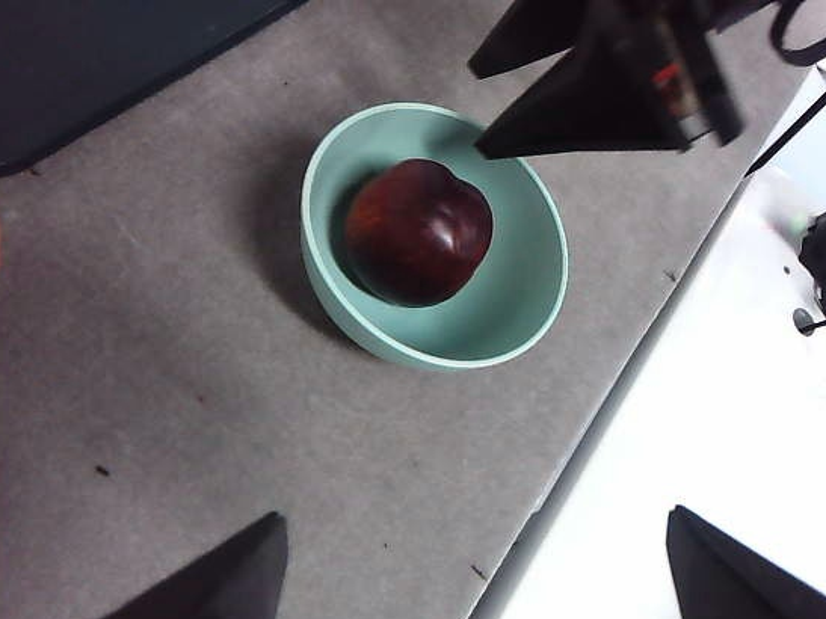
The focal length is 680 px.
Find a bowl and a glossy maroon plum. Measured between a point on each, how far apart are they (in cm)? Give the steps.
Bowl: pixel (509, 302), depth: about 32.2 cm
Glossy maroon plum: pixel (419, 222), depth: about 27.7 cm
Difference across the image: about 4.8 cm
Depth difference = 32.2 - 27.7 = 4.5 cm
Distance = sqrt(difference across the image^2 + depth difference^2) = sqrt(4.8^2 + 4.5^2) = 6.6 cm
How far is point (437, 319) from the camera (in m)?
0.330
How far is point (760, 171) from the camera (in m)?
0.495
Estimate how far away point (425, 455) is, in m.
0.315
